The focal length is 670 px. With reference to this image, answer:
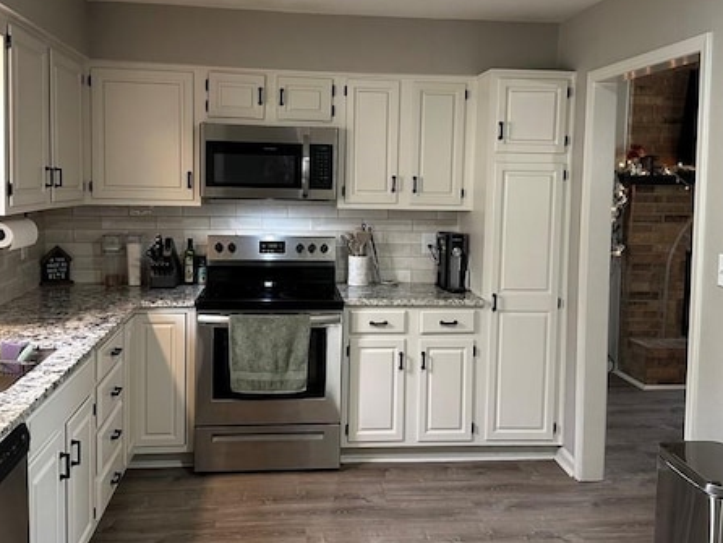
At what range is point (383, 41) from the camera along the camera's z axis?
373 centimetres

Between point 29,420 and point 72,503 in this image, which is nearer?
point 29,420

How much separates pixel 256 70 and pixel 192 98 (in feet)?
1.26

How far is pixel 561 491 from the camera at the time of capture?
3.46 metres

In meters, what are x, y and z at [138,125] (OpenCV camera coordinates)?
(-1.21, -0.79, 3.60)

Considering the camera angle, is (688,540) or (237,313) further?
(237,313)

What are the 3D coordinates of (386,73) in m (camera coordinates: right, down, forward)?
(0.14, -1.11, 3.73)

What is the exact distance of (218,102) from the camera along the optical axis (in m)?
3.63

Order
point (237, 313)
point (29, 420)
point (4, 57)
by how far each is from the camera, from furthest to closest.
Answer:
point (237, 313) → point (4, 57) → point (29, 420)

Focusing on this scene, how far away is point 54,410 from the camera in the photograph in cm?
215

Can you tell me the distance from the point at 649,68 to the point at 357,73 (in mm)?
1541

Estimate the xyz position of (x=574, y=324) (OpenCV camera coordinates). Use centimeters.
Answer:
(113, 28, 359)

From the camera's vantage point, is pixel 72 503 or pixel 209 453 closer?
pixel 72 503

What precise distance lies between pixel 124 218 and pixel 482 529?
8.40ft

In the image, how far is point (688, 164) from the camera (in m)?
5.28

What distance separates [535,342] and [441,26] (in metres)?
1.84

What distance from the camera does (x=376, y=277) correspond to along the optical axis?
4067mm

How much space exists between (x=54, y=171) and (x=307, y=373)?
156cm

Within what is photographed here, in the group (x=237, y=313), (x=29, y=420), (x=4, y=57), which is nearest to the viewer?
(x=29, y=420)

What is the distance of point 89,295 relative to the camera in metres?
3.54

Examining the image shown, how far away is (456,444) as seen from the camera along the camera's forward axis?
377 centimetres

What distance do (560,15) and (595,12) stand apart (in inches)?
11.9

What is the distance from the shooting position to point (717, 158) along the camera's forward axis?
235 centimetres
